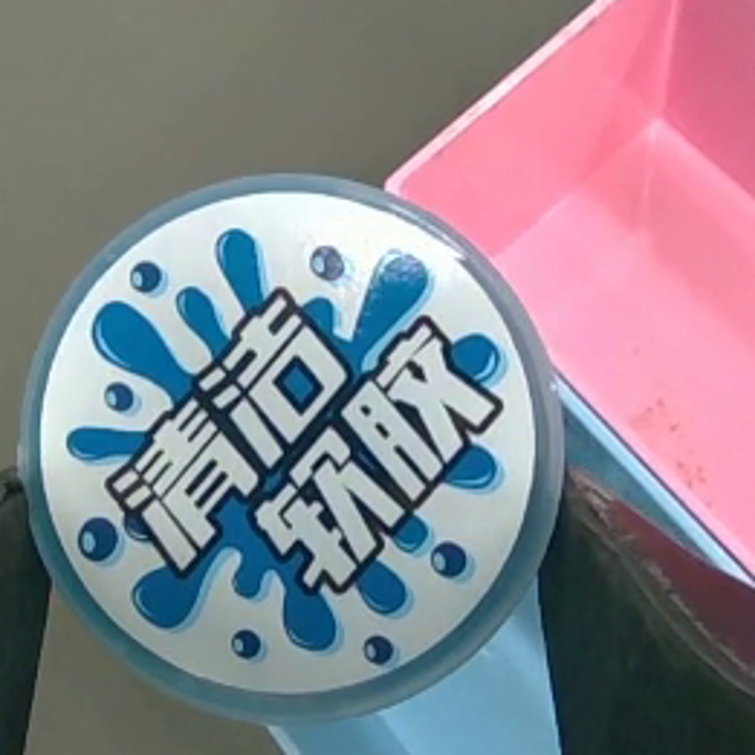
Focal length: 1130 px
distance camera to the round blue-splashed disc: 12.7 cm
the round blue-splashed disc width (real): 6.2 cm
